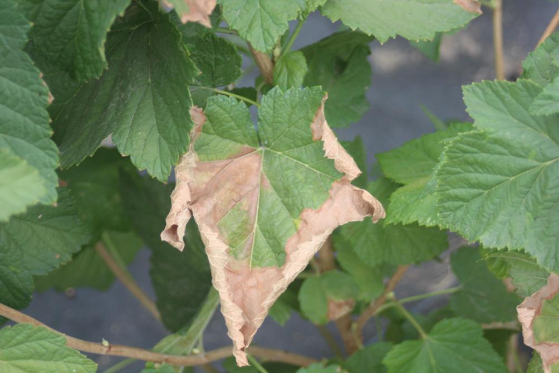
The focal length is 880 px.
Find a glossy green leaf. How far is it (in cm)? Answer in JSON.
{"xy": [392, 236], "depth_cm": 32.4}
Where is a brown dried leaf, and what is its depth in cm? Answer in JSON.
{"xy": [244, 190], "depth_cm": 27.5}
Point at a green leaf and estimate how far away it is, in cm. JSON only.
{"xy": [165, 257], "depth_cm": 36.1}
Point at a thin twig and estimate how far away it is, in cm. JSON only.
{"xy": [126, 277], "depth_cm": 39.5}
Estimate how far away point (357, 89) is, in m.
0.326
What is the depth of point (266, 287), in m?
0.267
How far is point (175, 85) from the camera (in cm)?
26.1
